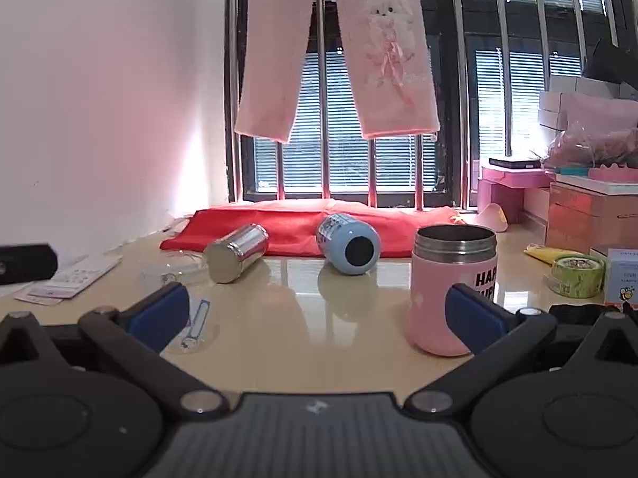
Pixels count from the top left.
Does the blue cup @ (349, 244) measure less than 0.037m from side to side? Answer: no
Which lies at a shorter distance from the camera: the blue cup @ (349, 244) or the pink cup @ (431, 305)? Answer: the pink cup
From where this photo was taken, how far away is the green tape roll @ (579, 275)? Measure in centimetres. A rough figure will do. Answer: 42cm
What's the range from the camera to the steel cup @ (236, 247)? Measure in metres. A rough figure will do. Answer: 0.57m
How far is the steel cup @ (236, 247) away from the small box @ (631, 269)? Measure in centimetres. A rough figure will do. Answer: 54cm
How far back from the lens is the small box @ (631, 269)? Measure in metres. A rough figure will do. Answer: 0.35m
